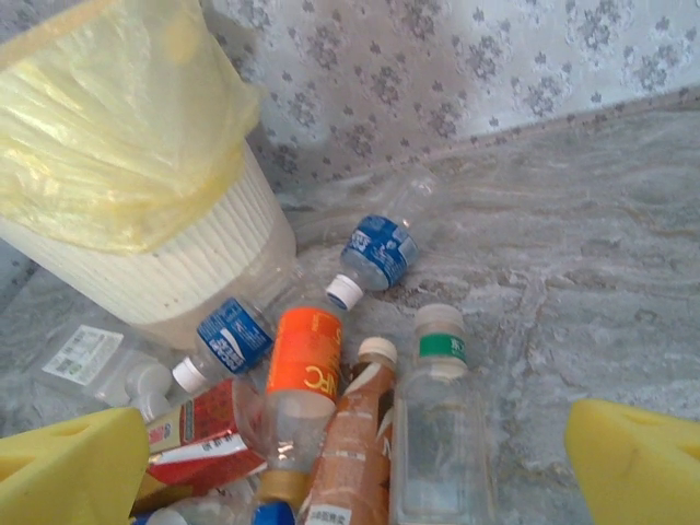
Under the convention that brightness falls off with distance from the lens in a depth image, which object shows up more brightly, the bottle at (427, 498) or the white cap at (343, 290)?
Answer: the bottle
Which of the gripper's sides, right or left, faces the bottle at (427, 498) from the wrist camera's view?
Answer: right
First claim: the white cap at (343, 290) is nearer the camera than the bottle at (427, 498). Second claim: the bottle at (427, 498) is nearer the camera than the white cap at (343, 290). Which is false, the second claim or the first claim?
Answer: the first claim
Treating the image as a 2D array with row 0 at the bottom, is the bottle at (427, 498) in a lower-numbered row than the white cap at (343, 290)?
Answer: yes
